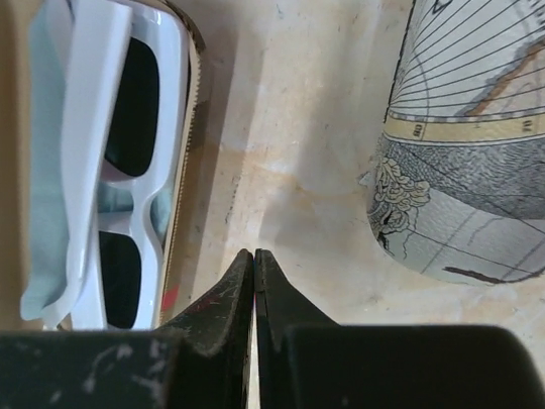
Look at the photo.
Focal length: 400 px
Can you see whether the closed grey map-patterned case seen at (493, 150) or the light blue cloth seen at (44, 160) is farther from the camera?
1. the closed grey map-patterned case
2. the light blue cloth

2.

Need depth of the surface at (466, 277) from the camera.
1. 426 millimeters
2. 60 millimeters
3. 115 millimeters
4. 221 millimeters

3.

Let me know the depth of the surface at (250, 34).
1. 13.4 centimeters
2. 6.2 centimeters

1.

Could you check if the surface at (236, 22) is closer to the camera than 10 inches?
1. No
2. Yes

2.

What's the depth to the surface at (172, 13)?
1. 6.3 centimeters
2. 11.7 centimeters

2.

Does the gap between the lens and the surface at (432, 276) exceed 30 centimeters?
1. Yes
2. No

2.

